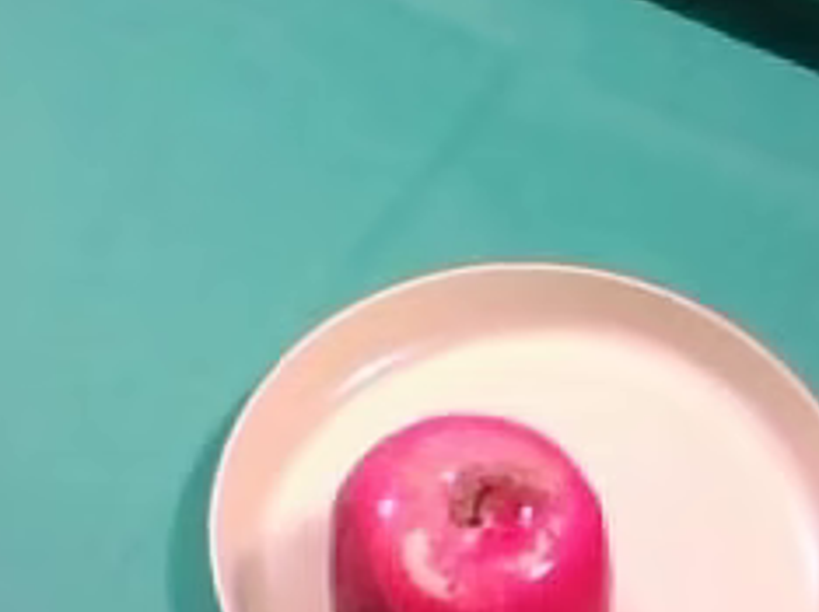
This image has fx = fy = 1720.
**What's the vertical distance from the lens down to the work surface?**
about 44.8 centimeters

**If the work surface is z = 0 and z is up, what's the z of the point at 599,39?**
about 0.0 centimeters

